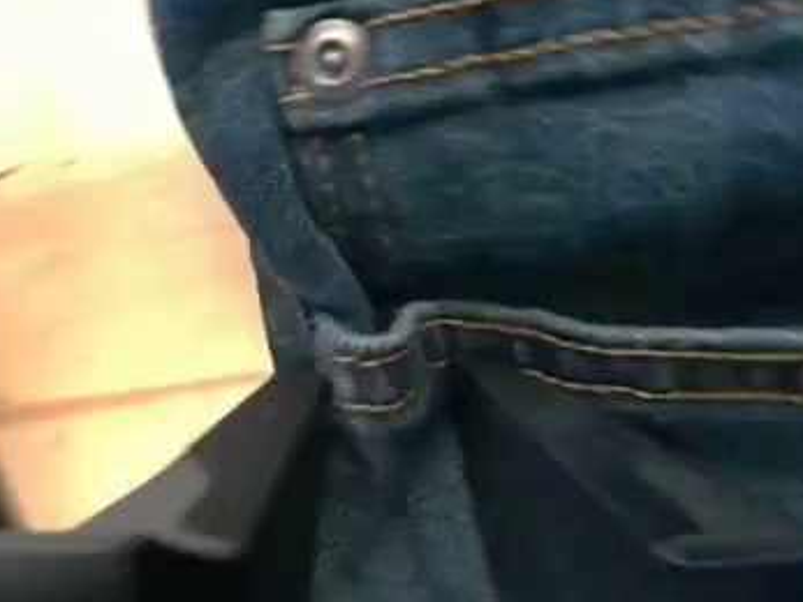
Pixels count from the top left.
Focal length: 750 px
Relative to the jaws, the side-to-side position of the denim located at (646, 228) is 2.8cm right.
